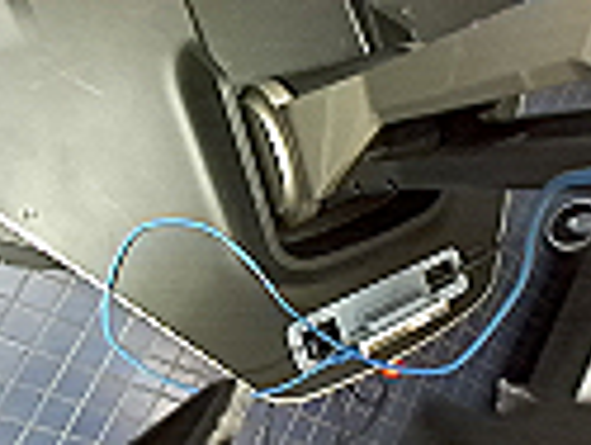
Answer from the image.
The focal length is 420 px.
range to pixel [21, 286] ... 24 in
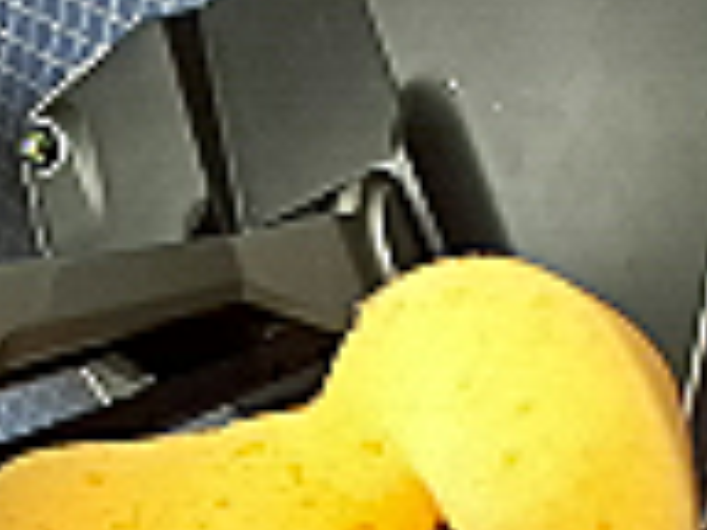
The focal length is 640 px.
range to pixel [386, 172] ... 16 in
